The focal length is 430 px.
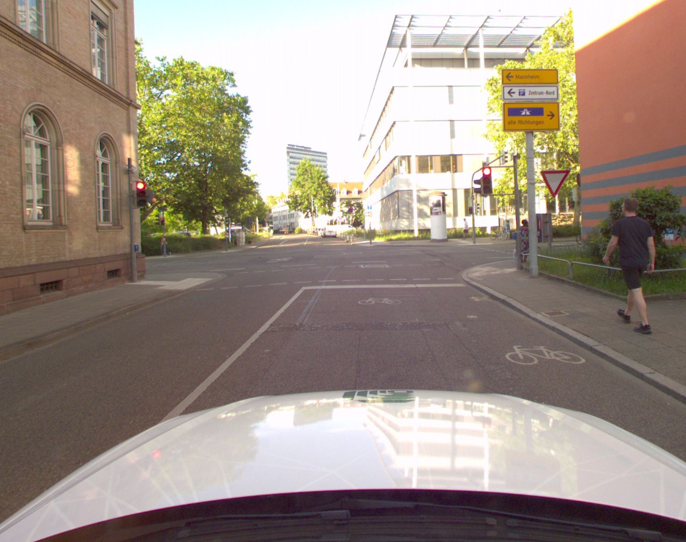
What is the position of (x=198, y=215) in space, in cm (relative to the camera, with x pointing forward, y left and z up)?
(4533, 1465, 578)

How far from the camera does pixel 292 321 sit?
7445mm

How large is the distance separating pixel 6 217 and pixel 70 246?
234 centimetres

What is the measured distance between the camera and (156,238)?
35.2 metres

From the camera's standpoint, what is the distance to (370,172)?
78.0m

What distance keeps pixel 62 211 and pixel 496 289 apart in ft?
35.4

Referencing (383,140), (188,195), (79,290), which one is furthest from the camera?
(383,140)

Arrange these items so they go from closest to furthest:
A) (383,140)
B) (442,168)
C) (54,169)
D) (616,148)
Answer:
1. (54,169)
2. (616,148)
3. (442,168)
4. (383,140)

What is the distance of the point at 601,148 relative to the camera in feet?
48.5

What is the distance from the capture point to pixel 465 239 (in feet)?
122

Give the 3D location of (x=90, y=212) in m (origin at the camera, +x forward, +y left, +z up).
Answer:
(12.45, 6.96, 1.65)

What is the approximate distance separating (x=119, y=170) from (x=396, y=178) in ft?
115

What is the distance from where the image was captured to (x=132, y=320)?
8949mm

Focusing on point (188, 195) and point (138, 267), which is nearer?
point (138, 267)

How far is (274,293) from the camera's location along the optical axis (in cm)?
1083

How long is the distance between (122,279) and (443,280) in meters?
9.90

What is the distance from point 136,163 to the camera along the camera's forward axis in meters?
15.2

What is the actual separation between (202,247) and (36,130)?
85.7ft

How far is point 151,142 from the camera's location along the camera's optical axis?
98.3ft

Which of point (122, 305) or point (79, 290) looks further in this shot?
point (79, 290)

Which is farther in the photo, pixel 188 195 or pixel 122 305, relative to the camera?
pixel 188 195

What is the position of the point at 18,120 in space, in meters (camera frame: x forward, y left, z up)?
(9.60, 6.98, 3.24)

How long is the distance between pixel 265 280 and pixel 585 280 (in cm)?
919
